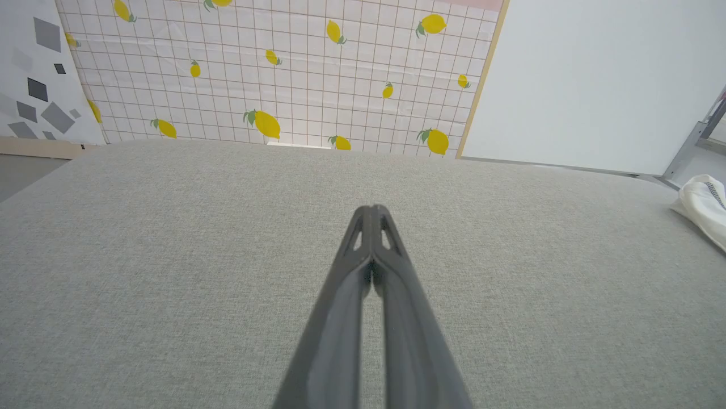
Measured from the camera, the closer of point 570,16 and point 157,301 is point 157,301.
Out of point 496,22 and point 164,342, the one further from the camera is point 496,22.
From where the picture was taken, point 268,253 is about 24.9 cm away.
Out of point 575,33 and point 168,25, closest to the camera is point 168,25.
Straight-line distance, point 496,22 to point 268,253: 90.7 cm.
